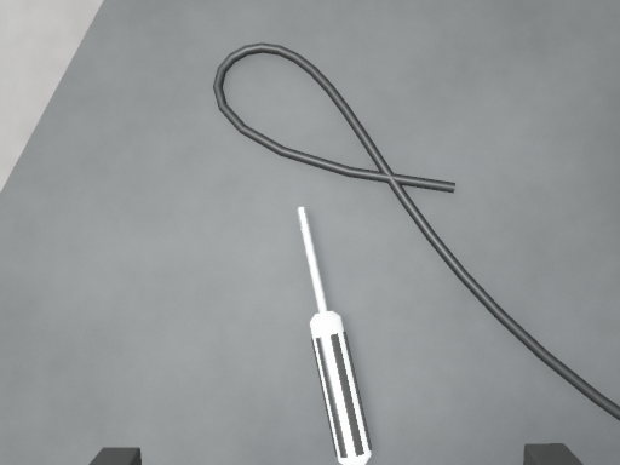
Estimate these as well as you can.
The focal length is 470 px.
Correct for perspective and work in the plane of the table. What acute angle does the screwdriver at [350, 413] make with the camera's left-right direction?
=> 78°
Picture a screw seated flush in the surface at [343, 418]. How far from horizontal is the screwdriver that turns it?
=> 83°
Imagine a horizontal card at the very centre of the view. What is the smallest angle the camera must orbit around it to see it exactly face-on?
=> 12°
